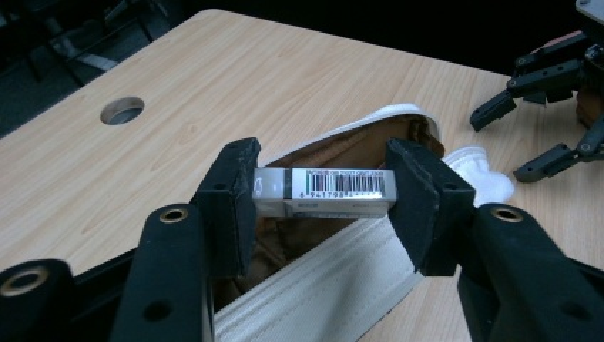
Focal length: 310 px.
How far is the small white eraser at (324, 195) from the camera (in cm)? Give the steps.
Physical span ≈ 1.6 cm
Edge pixels: (324, 216), (325, 168)
Apparent span = sqrt((325 - 324)^2 + (216 - 168)^2) = 48 px
Depth = focal length * physical span / apparent span = 310 * 1.6 / 48 = 10.3 cm
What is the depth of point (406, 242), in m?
0.091
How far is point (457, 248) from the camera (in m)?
0.077
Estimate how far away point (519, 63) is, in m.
0.280
